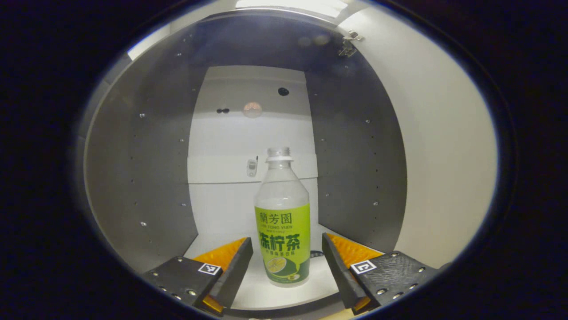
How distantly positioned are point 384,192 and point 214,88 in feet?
1.77

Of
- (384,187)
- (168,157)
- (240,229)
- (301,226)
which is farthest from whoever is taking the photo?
(240,229)

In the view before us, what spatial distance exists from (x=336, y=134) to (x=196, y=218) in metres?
0.44

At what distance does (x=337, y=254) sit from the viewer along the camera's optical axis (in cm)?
9.3

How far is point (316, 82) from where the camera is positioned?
37.4cm

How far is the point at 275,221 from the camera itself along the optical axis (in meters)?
0.13

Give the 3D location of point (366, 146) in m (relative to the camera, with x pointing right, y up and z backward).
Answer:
(0.153, 0.031, -0.225)

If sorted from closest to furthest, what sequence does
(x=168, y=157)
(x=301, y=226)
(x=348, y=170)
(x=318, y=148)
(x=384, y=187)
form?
(x=301, y=226)
(x=384, y=187)
(x=168, y=157)
(x=348, y=170)
(x=318, y=148)

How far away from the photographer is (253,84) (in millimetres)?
402

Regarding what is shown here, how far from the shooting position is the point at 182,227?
8.61 inches

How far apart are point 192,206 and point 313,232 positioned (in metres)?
0.34

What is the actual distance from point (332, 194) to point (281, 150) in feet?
0.79

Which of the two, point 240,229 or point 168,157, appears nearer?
point 168,157

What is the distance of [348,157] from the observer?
27.8cm

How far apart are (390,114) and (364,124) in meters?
0.06

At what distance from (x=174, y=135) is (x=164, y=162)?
7.7cm

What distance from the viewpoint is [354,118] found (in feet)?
0.82

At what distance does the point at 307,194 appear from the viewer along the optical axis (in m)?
0.15

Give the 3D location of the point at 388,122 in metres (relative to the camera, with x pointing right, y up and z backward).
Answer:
(0.165, 0.070, -0.167)

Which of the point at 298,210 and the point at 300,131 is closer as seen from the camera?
the point at 298,210

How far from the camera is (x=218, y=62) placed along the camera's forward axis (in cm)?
35.2

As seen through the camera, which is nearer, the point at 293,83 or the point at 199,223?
the point at 199,223

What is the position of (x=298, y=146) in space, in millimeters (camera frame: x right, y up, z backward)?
(45, 52, -406)
